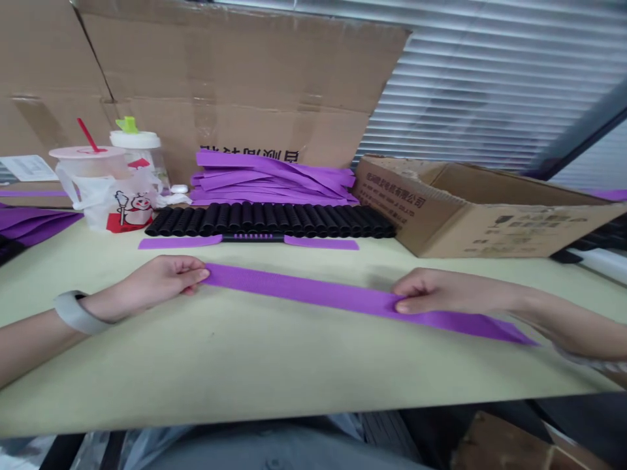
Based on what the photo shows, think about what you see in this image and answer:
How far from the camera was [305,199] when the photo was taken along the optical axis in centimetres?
55.4

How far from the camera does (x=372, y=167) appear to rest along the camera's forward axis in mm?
552

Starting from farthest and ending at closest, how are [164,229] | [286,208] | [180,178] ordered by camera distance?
[180,178]
[286,208]
[164,229]

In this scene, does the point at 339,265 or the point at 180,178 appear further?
the point at 180,178

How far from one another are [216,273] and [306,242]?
19.5cm

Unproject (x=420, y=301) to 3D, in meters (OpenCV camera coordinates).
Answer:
(0.115, 0.100, 0.269)

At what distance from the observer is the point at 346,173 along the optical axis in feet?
1.929

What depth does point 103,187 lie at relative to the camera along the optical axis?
242 millimetres

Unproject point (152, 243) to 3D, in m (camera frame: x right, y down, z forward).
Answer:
(-0.280, 0.019, 0.307)

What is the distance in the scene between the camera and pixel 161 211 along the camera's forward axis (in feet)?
1.246

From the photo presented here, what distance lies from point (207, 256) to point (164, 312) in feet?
0.422

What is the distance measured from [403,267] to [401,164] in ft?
1.480

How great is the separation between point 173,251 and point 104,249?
0.360ft

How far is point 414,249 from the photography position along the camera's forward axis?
0.446 metres

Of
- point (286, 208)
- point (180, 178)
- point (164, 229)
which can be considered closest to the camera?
point (164, 229)

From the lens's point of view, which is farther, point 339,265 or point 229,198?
point 229,198

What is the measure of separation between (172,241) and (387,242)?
42.0cm

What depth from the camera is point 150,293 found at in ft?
0.570

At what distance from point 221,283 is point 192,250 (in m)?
0.118

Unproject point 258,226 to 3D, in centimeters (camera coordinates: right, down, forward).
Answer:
(-10.2, -2.0, 37.0)

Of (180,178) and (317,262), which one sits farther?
(180,178)

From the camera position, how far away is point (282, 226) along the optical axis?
0.383 meters

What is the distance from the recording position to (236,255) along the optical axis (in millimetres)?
329
